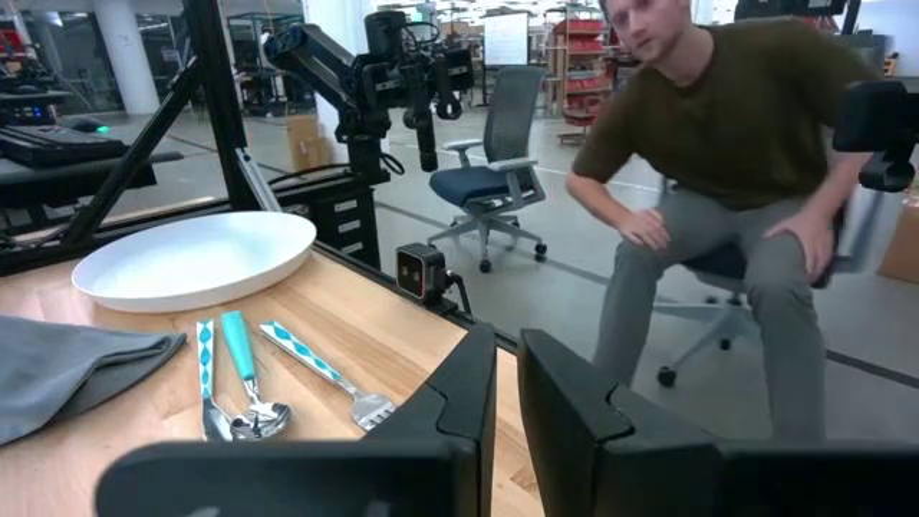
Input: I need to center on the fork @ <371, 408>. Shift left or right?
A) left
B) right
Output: A)
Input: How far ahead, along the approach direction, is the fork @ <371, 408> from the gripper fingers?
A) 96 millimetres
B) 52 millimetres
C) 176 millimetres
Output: C)
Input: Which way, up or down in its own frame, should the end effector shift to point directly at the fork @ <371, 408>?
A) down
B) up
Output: A)
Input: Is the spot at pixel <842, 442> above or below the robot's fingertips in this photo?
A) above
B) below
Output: B)
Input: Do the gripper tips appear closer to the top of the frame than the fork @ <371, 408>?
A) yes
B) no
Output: A)
